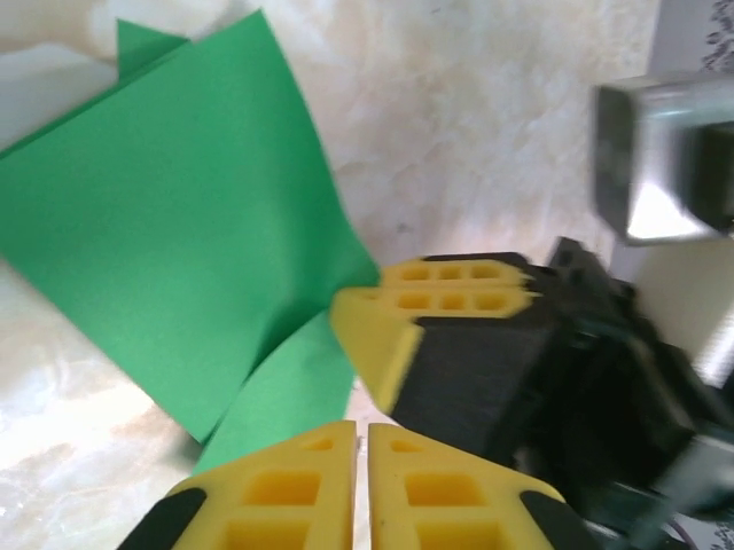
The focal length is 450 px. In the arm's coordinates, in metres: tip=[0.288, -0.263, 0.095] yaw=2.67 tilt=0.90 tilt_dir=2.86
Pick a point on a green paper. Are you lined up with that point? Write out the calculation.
Green paper: pixel (174, 217)
Spot straight below the gripper: (173, 340)
Gap right in the picture ≈ 0.005 m
Gap up in the picture ≈ 0.039 m
Picture right, in the arm's axes = (cos(yaw), sin(yaw)) = (cos(2.67), sin(2.67)) = (-0.891, 0.454)
Picture up, in the arm's axes = (-sin(yaw), cos(yaw)) = (-0.454, -0.891)
Move = gap right * picture right + gap up * picture up = 0.005 * (-0.891, 0.454) + 0.039 * (-0.454, -0.891) = (-0.022, -0.032) m
New position = tip + move = (0.288, -0.263) + (-0.022, -0.032) = (0.266, -0.295) m
Length of the move = sqrt((-0.022)^2 + (-0.032)^2) = 0.039 m
Lined up (within 0.02 m)? 0.039 >= 0.02, so no
